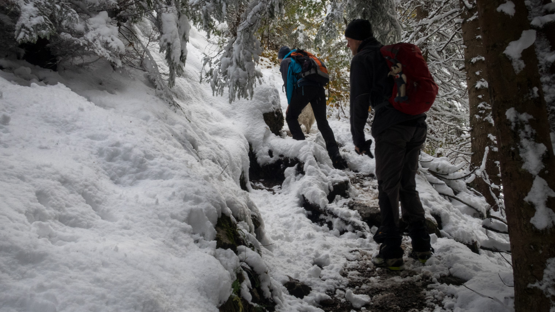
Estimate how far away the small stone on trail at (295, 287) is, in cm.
361.1
